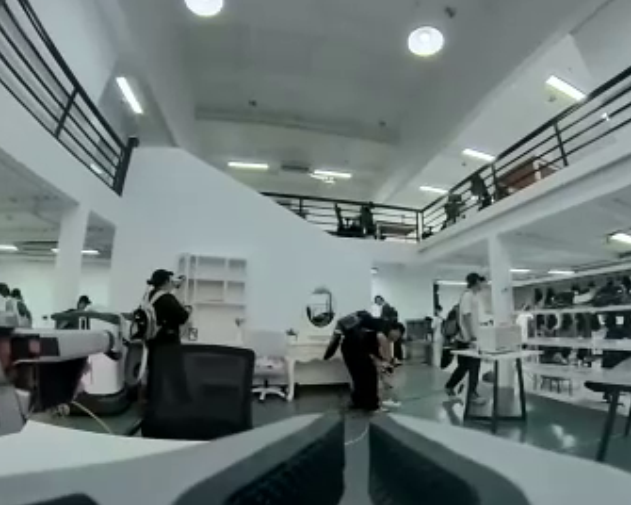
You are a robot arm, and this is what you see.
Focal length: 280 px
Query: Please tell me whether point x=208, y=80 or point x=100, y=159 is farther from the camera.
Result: point x=208, y=80
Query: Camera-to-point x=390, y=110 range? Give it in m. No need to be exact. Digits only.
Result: 6.2
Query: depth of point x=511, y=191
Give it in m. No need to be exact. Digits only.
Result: 3.9
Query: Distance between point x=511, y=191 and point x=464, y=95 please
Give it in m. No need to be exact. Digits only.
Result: 2.2
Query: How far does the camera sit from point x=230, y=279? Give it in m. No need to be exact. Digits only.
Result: 4.0
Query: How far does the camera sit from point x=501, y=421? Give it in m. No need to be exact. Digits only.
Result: 2.3
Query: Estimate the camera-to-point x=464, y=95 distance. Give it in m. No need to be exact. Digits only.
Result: 4.6
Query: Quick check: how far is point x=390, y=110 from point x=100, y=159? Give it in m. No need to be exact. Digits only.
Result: 5.9
